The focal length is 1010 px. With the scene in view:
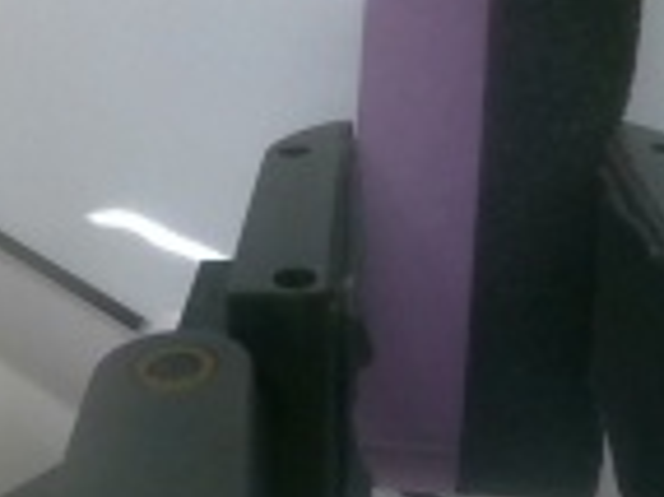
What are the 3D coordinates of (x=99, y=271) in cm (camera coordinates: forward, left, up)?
(19.3, 4.3, -0.4)

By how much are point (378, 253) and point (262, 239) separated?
0.69 inches

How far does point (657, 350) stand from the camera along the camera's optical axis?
0.267 feet

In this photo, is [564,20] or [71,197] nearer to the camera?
[564,20]

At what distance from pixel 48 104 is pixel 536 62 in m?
0.131

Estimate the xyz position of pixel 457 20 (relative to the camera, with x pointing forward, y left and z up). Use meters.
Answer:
(0.095, -0.012, 0.022)

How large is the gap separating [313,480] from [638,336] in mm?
30

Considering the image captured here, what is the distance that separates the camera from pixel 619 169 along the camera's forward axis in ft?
0.308

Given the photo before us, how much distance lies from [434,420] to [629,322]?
0.023m

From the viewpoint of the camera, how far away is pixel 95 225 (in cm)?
19.5

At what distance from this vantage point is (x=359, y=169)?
0.325ft

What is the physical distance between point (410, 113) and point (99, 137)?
113 millimetres

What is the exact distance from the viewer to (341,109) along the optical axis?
0.596 ft

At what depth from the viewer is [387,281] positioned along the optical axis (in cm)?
9.9

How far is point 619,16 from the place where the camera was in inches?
3.68

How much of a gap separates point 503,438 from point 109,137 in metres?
0.120

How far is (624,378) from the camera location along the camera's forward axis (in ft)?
0.292

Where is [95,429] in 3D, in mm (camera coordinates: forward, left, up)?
(67, 15, -11)

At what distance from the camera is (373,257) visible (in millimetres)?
99
